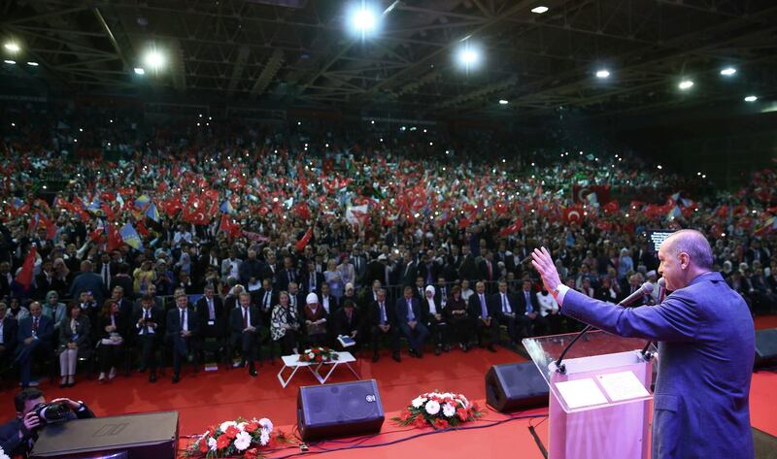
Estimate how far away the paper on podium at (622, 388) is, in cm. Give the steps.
Opposite edges: (596, 377), (649, 395)
Real span across the line of sight ≈ 30.7 cm
Span in pixels = √((649 − 596)² + (395 − 377)²) = 56 px
Focal length ≈ 480 px
Depth = focal length × real span ÷ span in pixels = 480 × 30.7 ÷ 56 = 263.1 cm
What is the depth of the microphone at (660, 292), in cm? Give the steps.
Opposite edges: (661, 277), (660, 303)
Real span across the line of sight ≈ 13.3 cm
Span in pixels = √((661 − 660)² + (303 − 277)²) = 26 px
Depth = focal length × real span ÷ span in pixels = 480 × 13.3 ÷ 26 = 245.5 cm
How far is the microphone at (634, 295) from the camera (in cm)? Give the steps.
Opposite edges: (617, 304), (654, 287)
Real span across the line of sight ≈ 19.2 cm
Span in pixels = √((654 − 617)² + (304 − 287)²) = 41 px
Depth = focal length × real span ÷ span in pixels = 480 × 19.2 ÷ 41 = 224.8 cm
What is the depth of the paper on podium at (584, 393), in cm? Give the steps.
Opposite edges: (555, 384), (607, 402)
Real span across the line of sight ≈ 29.0 cm
Span in pixels = √((607 − 555)² + (402 − 384)²) = 55 px
Depth = focal length × real span ÷ span in pixels = 480 × 29.0 ÷ 55 = 253.1 cm
